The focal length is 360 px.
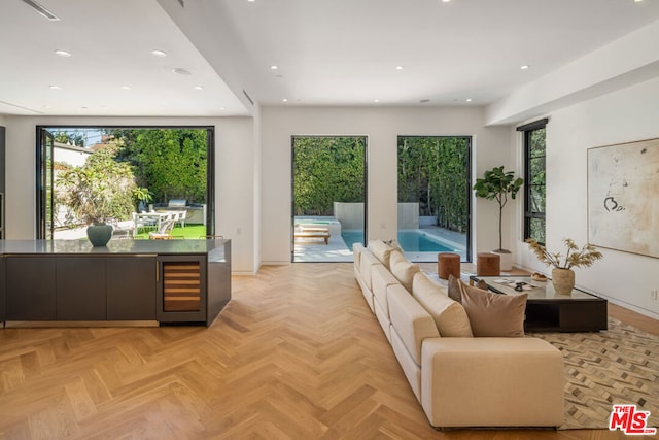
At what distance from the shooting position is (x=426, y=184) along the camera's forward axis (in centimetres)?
772

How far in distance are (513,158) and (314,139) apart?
409 cm

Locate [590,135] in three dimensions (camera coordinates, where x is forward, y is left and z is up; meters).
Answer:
(5.17, -3.78, 1.22)

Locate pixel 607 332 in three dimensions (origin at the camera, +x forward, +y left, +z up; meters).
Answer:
(3.71, -2.88, -1.16)

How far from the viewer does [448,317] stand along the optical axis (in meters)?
2.29

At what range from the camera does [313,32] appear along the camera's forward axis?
399 cm

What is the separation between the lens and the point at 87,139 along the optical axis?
22.2 feet

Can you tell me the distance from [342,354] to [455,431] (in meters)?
1.22

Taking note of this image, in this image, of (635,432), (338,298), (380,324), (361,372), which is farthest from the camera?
(338,298)

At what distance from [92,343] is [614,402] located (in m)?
4.34

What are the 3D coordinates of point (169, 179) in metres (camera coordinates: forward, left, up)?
(6.83, 3.06, 0.77)

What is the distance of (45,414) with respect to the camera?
229cm

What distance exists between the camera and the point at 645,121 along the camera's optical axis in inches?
170

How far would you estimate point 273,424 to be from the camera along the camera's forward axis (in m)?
2.20

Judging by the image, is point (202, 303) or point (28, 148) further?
point (28, 148)

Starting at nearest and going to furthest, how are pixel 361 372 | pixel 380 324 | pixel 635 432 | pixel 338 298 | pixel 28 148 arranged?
1. pixel 635 432
2. pixel 361 372
3. pixel 380 324
4. pixel 338 298
5. pixel 28 148

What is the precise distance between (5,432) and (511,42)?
5755 millimetres

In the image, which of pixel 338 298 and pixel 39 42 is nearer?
pixel 39 42

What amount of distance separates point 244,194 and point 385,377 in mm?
4629

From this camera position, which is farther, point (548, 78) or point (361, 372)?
point (548, 78)

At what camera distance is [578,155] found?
542 cm

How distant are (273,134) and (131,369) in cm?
533

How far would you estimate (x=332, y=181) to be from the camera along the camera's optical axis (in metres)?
7.63
